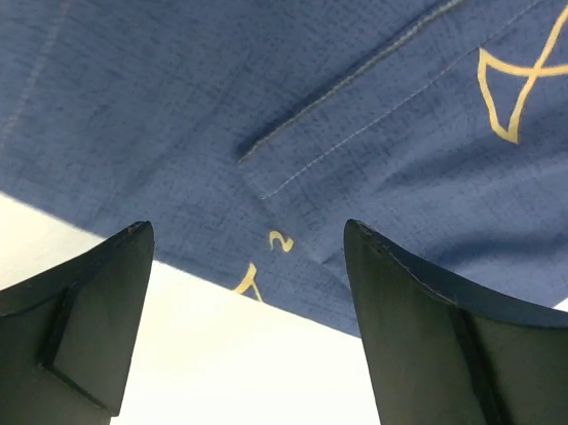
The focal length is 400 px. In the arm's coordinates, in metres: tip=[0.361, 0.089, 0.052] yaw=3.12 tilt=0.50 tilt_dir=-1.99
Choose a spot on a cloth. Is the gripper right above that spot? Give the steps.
Cloth: pixel (244, 91)
Where the gripper would land: (231, 191)
Gap right in the picture ~ 0.006 m
Gap up in the picture ~ 0.044 m
Picture right, in the arm's axes = (cos(yaw), sin(yaw)) = (cos(3.12), sin(3.12)) = (-1.000, 0.022)
Picture up, in the arm's axes = (-sin(yaw), cos(yaw)) = (-0.022, -1.000)
Move = gap right * picture right + gap up * picture up = 0.006 * (-1.000, 0.022) + 0.044 * (-0.022, -1.000) = (-0.007, -0.044) m
New position = tip + move = (0.361, 0.089) + (-0.007, -0.044) = (0.354, 0.045) m
Length of the move = sqrt((-0.007)**2 + (-0.044)**2) = 0.045 m
Lined up (within 0.02 m)? 0.045 >= 0.02, so no
